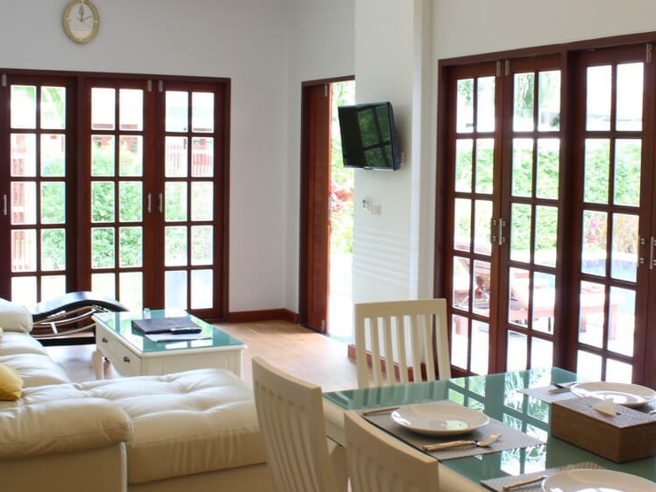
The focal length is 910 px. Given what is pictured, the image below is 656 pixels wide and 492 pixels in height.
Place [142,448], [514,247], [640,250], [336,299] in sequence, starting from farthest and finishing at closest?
[336,299] → [514,247] → [640,250] → [142,448]

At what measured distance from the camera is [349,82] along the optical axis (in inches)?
276

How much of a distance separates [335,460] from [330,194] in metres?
4.83

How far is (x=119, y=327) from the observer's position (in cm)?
513

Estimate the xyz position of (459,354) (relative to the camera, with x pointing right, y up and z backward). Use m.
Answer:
(0.82, -0.67, -5.63)

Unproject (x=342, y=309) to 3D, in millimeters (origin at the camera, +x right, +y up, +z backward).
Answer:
(134, -586, -8424)

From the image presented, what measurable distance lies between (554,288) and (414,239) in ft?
3.76

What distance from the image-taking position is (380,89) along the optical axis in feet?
19.4

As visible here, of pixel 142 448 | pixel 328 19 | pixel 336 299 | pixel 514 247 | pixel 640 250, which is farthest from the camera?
pixel 336 299

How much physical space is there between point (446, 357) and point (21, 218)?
4667mm

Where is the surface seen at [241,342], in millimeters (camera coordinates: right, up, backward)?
(-441, -493, -4656)

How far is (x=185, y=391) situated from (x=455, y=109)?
2562 mm

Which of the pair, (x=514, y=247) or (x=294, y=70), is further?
(x=294, y=70)

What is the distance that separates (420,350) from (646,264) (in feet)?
4.88

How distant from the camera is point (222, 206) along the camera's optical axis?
7.59 m

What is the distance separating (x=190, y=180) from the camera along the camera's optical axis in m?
7.47

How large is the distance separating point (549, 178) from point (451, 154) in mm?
889

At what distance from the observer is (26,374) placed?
3979mm

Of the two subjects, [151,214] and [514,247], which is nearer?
[514,247]

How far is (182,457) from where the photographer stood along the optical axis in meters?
3.36

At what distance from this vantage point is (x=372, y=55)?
19.6 feet

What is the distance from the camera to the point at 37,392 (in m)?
3.56
